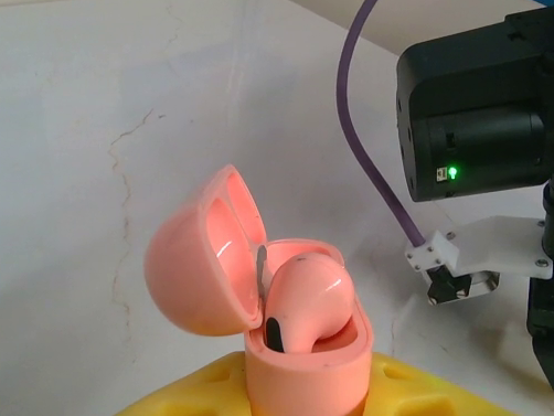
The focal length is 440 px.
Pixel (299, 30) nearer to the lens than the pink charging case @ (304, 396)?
No.
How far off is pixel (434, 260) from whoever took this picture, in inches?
9.7 in.
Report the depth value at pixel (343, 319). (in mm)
71 mm.
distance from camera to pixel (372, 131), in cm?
44.9 cm.
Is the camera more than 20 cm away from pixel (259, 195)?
Yes.
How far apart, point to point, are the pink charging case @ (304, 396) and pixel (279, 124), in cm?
36.7 cm.
